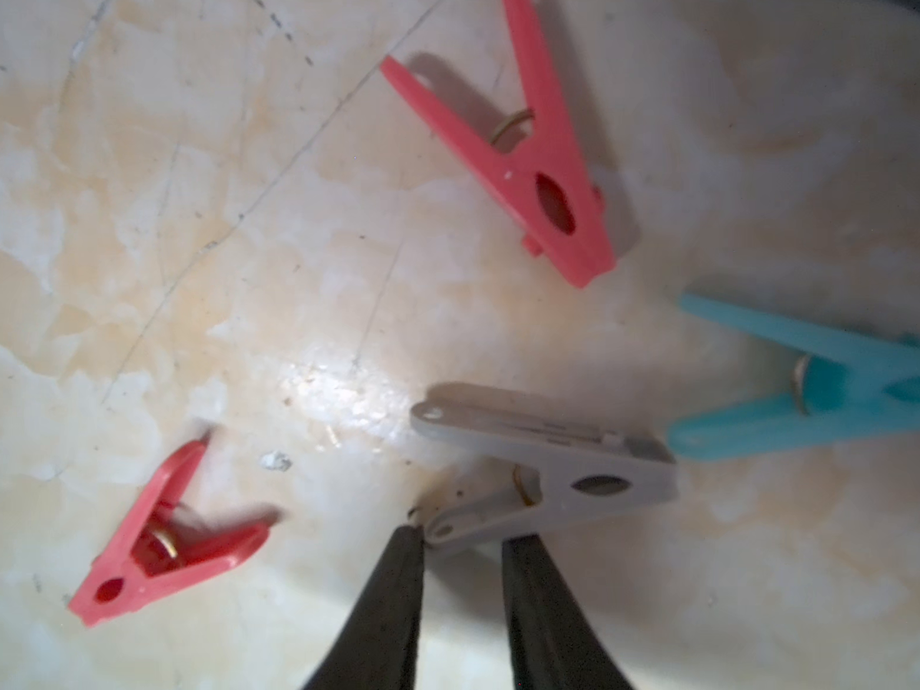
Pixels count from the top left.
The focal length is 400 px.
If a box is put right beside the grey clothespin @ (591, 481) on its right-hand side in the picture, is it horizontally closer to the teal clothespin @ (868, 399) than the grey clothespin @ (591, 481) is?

yes

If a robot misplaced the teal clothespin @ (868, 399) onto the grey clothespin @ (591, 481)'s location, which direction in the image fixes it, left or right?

right

